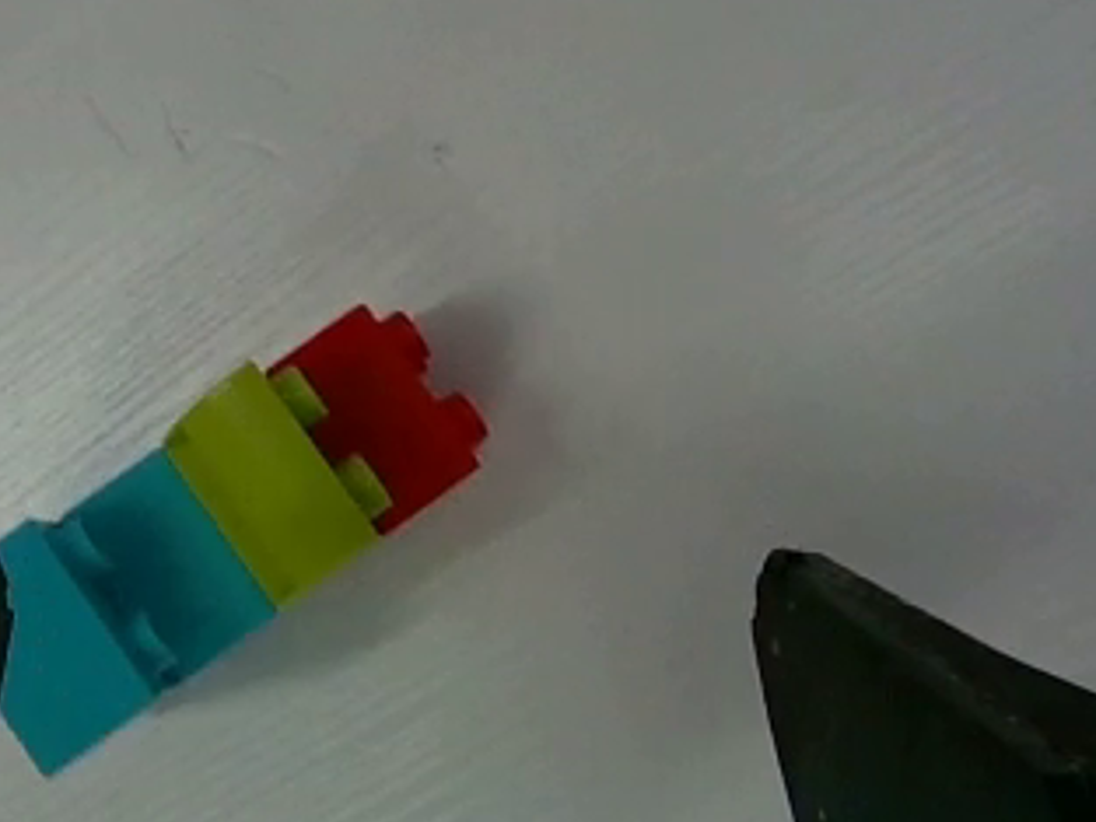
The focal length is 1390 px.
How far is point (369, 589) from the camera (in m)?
0.244
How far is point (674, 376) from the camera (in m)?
0.231
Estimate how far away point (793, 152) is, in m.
0.226
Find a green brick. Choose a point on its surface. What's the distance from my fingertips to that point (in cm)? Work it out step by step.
Where the fingertips would meet: pixel (373, 583), depth ≈ 14.9 cm
Green brick: pixel (239, 449), depth ≈ 19.7 cm
Ahead = object depth - fingertip depth = 19.7 - 14.9 = 4.8 cm
Right of the fingertips ≈ -1.9 cm
Down from the fingertips ≈ -1.2 cm
Total distance = √(ahead² + right² + down²) = √(4.8² + (-1.9)² + (-1.2)²) = 5.3 cm
